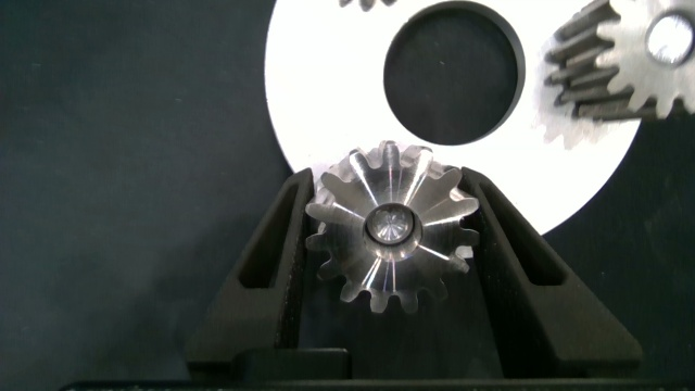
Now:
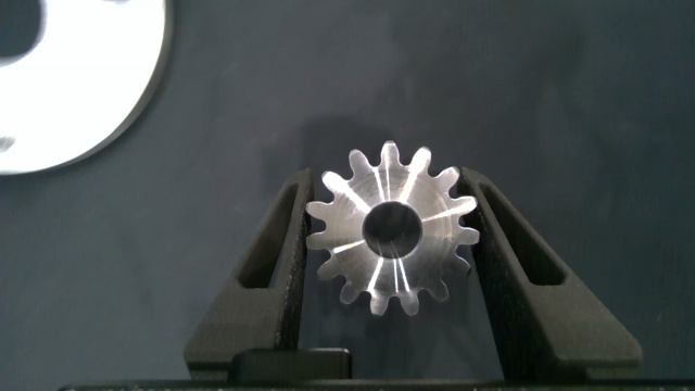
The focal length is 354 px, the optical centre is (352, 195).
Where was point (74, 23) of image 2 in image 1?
[525, 135]
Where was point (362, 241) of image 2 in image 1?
moved
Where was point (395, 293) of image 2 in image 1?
on the gripper
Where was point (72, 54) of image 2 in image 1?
[505, 165]
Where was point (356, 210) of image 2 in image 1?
moved
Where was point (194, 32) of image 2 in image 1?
[628, 178]
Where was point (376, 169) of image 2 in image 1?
moved
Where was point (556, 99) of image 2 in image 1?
out of view
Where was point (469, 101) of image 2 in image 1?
out of view
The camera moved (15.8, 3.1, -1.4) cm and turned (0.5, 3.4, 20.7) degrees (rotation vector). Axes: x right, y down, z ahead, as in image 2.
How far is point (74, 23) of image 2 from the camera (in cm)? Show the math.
In image 1: (525, 135)
Lens distortion: small
Corrected for the turn = (525, 135) rotated by (-0.5, -3.4, -20.7) degrees = (469, 87)
Disparity in x = 469 - 74 = 395 px
Pixels from centre = 469 - 352 = 117 px
Depth = (focal length * move right - pixels from centre * move ahead) / disparity = (354 * 15.8 - 117 * (-1.4)) / 395 = (5593.2 - (-163.8)) / 395 = 5757 / 395 = 14.6 cm
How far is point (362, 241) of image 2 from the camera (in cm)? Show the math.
In image 1: it moved, so can't triangulate
Estimated depth ≈ 9.7 cm
